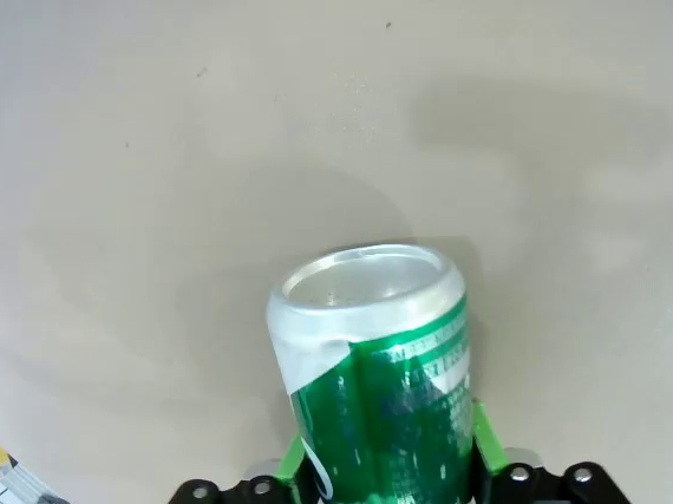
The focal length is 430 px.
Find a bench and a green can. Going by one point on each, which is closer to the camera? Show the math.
Bench: at (162, 142), depth ≈ 13.5 cm
Green can: at (374, 354), depth ≈ 9.3 cm
Comparison: 9.3 < 13.5
Answer: green can
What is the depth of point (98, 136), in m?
0.138
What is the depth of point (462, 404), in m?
0.106
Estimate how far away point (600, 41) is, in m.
0.100
